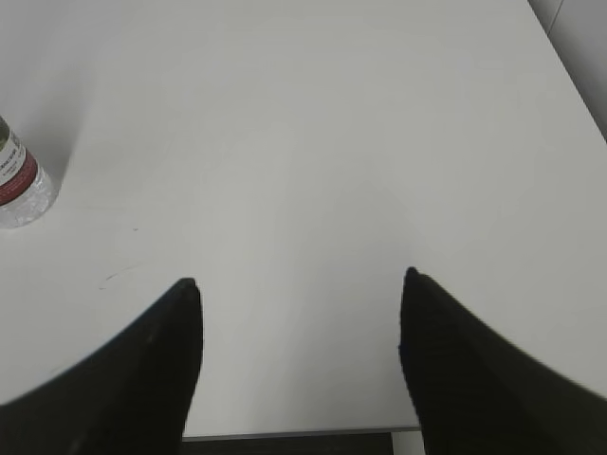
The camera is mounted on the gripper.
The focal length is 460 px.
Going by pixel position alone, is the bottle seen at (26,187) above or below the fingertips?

Above.

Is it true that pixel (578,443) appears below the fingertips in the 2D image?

Yes.

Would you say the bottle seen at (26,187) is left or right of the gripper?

Left.

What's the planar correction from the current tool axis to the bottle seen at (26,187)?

22.1 cm left, 6.9 cm down.

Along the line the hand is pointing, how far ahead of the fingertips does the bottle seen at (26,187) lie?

26.5 cm.

